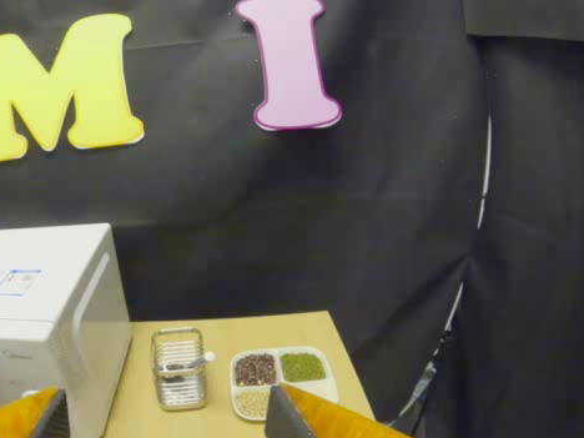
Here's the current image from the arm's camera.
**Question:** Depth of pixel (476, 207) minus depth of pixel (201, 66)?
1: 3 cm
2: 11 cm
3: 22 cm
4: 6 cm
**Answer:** 3: 22 cm

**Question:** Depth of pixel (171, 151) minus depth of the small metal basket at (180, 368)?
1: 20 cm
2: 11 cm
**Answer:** 1: 20 cm

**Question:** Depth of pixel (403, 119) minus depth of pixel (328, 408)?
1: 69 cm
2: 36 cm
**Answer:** 1: 69 cm

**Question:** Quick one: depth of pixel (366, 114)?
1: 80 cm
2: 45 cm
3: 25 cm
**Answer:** 1: 80 cm

